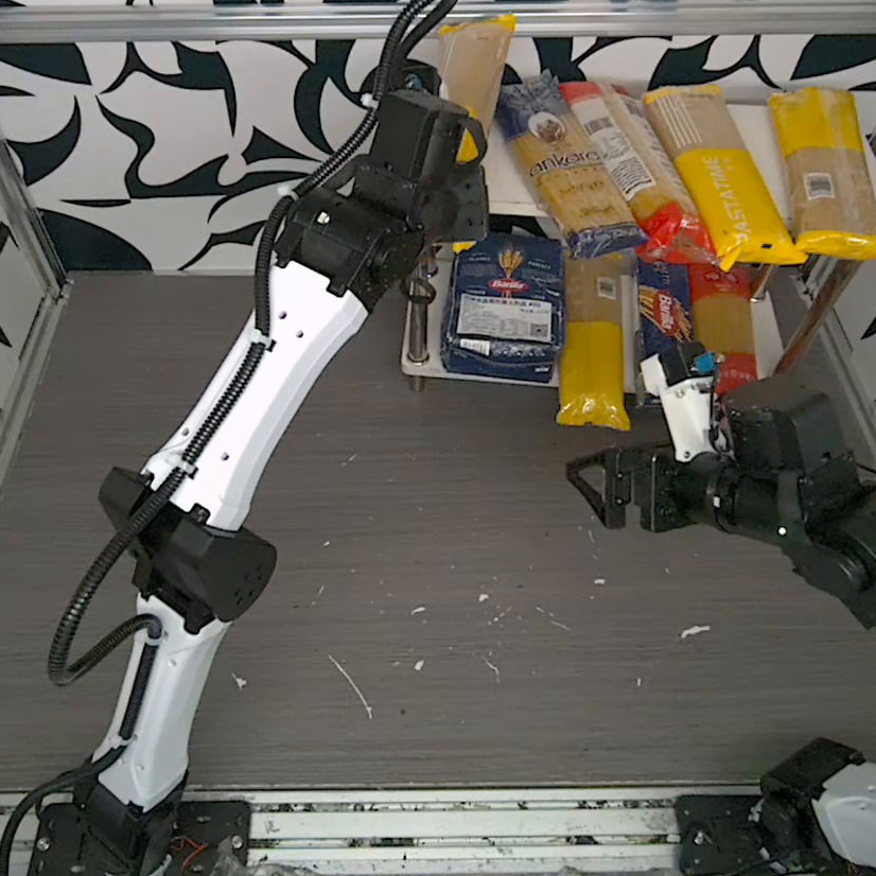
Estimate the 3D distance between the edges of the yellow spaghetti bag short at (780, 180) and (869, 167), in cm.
8.5
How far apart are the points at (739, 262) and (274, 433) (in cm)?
47.4
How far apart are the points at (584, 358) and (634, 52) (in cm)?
38.8
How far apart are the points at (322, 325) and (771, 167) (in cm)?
58.1
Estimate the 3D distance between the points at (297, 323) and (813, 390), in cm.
34.2
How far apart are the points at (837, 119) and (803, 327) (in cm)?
23.6
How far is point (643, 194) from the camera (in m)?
0.77
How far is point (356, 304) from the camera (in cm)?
56.4
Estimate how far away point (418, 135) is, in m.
0.56
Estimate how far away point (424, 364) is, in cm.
104.6
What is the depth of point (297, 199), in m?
0.58
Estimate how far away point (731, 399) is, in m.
0.55
